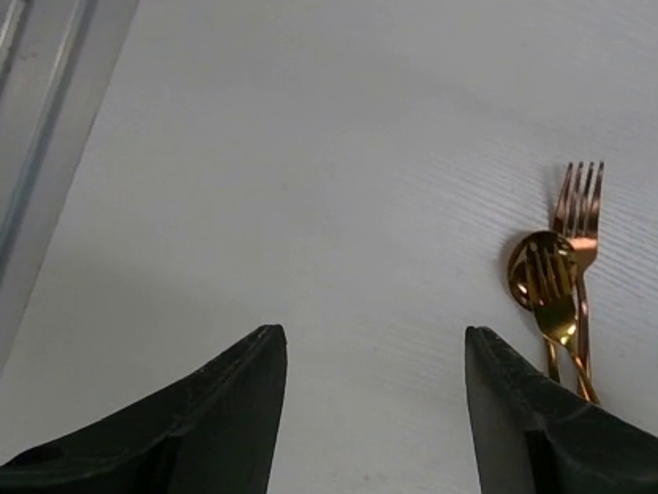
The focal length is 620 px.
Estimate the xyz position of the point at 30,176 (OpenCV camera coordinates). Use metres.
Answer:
(-0.157, -0.037, 0.348)

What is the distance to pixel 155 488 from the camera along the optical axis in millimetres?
75

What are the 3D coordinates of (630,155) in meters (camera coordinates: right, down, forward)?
(0.170, -0.052, 0.335)

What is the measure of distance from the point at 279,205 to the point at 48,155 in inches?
4.94

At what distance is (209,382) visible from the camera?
0.353ft

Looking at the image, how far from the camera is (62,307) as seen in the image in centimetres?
33.3

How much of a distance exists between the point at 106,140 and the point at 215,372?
0.250m

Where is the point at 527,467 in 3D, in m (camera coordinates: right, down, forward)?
(0.026, 0.029, 0.077)

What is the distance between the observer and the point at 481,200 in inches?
13.18

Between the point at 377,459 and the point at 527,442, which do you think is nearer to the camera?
the point at 527,442

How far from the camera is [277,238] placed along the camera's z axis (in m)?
0.334

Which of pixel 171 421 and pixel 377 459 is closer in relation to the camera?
pixel 171 421

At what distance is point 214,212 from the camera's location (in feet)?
1.095

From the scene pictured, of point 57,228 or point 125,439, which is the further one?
point 57,228

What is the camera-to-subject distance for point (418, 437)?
33.6cm

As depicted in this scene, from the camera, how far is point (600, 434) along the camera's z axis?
77 mm

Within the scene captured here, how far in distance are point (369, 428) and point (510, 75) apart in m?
0.208

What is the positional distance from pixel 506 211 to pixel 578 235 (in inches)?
1.64

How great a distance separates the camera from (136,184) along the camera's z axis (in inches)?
13.12

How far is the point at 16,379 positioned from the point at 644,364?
34.2 centimetres

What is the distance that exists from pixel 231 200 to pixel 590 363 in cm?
21.9
